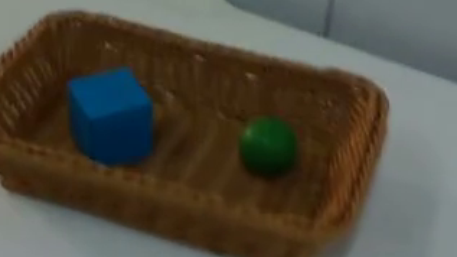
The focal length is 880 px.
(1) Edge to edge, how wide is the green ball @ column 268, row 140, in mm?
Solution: 40 mm
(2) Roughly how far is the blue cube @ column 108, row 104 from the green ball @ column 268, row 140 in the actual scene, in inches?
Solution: 4.6 in
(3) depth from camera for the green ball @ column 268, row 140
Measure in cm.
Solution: 63.0 cm
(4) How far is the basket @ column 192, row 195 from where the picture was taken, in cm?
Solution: 56.2 cm
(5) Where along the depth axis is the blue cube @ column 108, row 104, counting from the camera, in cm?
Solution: 63.1 cm
